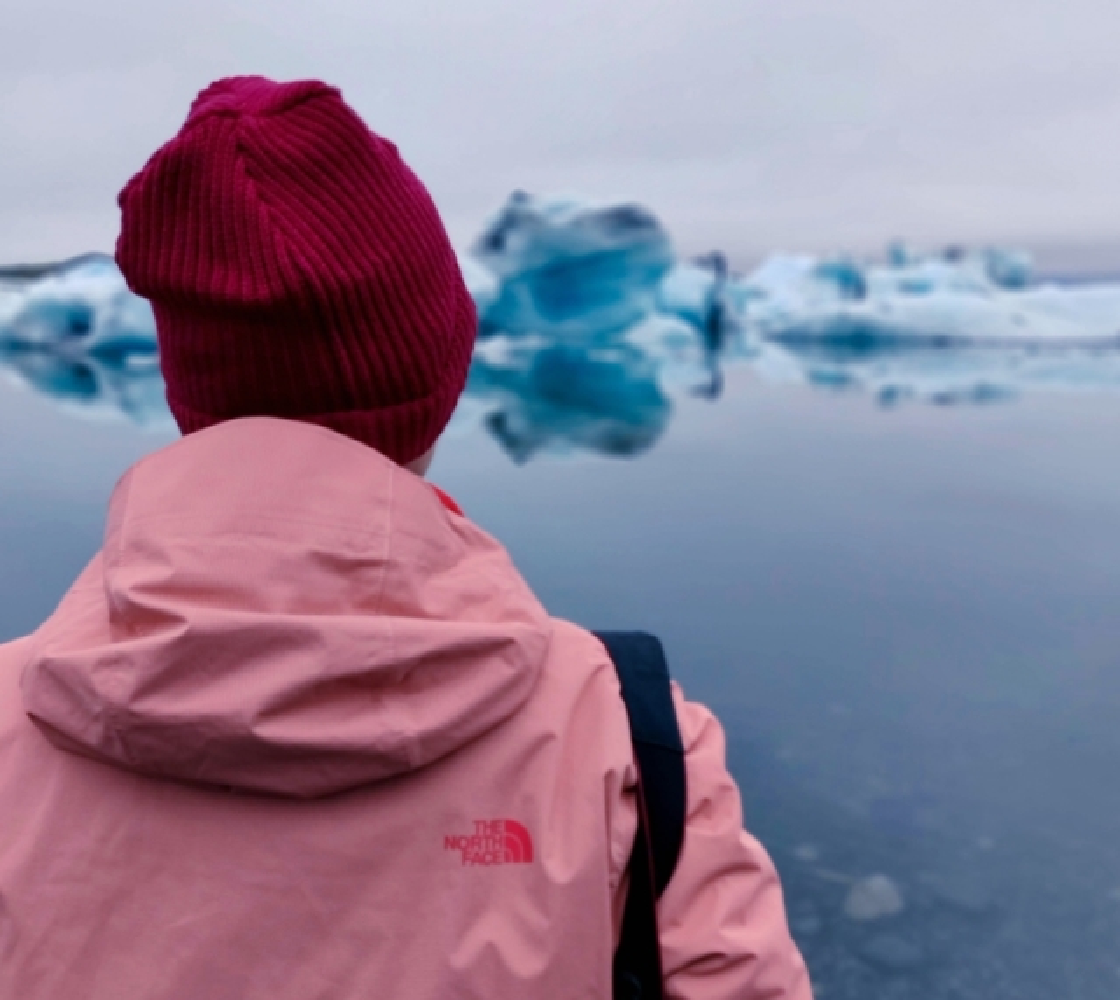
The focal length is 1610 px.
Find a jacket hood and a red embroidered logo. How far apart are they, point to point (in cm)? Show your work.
Jacket hood: pixel (286, 622), depth ≈ 94.6 cm
Red embroidered logo: pixel (492, 843), depth ≈ 101.2 cm
Offset in the image plane ≈ 18.6 cm
Depth offset = 101.2 - 94.6 = 6.6 cm
Distance = √(offset in the image plane² + depth offset²) = √(18.6² + 6.6²) = 19.7 cm
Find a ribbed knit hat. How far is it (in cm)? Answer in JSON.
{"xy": [296, 270], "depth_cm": 104.2}
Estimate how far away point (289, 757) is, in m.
0.968
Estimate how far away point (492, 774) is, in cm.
101.9
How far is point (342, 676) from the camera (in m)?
0.960
